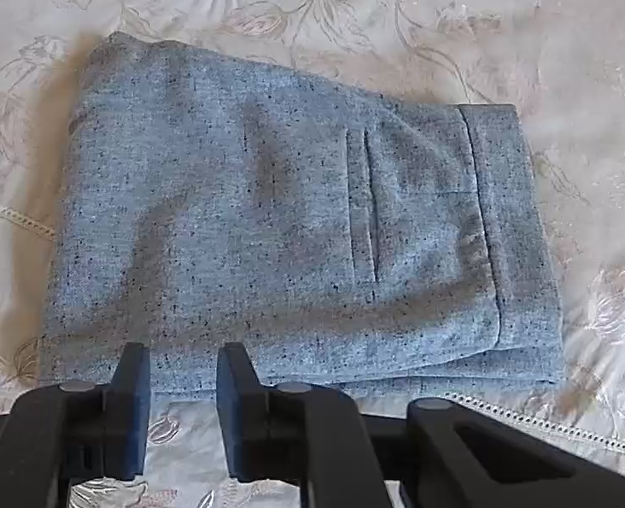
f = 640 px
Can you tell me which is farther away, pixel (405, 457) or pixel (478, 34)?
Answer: pixel (478, 34)
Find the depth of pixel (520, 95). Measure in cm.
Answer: 46.5 centimeters
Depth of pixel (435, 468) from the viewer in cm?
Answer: 8.5 centimeters
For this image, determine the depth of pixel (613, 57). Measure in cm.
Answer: 50.5 centimeters
